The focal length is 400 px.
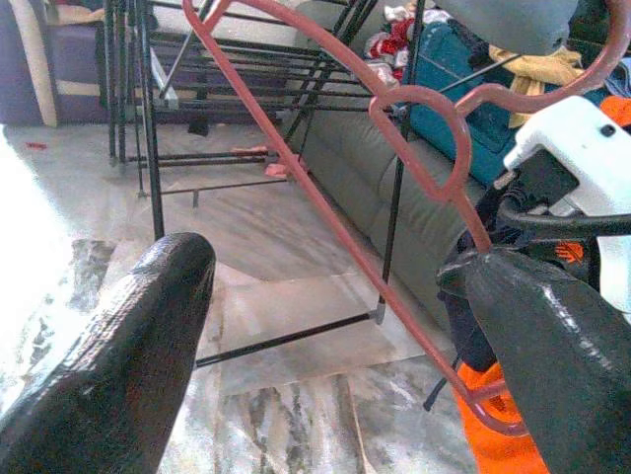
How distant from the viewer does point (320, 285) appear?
3.625 ft

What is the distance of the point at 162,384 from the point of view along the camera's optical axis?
0.235 ft

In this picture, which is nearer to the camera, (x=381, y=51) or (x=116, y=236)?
(x=116, y=236)

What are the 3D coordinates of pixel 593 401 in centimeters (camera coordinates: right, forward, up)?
(4.1, 6.1, -2.5)

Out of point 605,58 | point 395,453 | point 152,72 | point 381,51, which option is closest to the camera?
point 605,58

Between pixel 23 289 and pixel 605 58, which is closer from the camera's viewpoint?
pixel 605 58

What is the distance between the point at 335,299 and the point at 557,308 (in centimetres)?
102.3

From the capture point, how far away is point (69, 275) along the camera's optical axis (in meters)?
0.95

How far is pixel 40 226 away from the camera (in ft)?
3.38

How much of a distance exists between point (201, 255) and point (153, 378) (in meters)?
0.03

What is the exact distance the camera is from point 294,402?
0.85 meters

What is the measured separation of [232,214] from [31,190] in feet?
1.81

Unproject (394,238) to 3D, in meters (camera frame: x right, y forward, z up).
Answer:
(0.203, 1.091, -0.005)

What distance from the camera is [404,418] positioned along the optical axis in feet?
2.90

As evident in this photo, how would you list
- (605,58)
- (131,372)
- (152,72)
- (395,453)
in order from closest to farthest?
1. (131,372)
2. (605,58)
3. (152,72)
4. (395,453)

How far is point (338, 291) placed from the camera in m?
1.10

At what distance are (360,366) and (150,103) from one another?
0.71m

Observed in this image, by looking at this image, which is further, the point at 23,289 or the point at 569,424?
the point at 23,289

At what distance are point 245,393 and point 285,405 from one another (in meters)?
0.09

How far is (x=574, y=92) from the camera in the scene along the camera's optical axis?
0.566 ft

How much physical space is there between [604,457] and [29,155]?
1.51 meters

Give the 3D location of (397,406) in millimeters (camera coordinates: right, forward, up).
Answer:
(174, 901, -380)

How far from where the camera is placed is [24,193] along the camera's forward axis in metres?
1.10
